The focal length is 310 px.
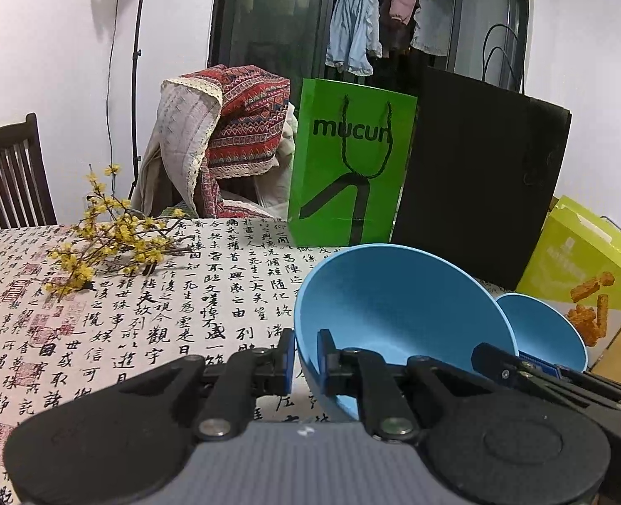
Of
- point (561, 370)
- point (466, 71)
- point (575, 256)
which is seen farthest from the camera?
point (466, 71)

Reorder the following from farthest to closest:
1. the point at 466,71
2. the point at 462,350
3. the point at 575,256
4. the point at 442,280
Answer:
the point at 466,71, the point at 575,256, the point at 442,280, the point at 462,350

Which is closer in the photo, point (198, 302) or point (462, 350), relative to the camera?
point (462, 350)

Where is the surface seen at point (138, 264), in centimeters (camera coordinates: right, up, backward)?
(-27.0, -1.7, -43.7)

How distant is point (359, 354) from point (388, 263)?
0.145 meters

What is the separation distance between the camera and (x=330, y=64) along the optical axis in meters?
2.235

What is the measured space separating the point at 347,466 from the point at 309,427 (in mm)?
15

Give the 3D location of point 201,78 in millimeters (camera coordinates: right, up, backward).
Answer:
(-362, 585, -881)

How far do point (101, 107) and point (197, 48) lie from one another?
0.644 metres

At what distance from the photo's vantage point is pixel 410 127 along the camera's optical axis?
0.467 metres

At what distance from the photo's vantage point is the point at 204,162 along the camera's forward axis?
840 millimetres

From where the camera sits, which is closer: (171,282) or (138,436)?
(138,436)

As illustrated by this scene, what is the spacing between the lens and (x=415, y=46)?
2.351 m

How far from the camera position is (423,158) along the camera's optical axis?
483 mm

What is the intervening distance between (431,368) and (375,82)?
3106 millimetres

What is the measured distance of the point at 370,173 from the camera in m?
0.496

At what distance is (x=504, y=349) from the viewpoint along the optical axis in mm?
178

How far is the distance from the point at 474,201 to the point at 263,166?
2.349ft

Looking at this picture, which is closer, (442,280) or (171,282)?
(442,280)

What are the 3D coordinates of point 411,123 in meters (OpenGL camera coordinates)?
(0.167, 0.213, -0.465)

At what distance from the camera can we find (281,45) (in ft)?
5.398

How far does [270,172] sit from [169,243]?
28.82 inches

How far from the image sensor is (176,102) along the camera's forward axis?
0.875 meters
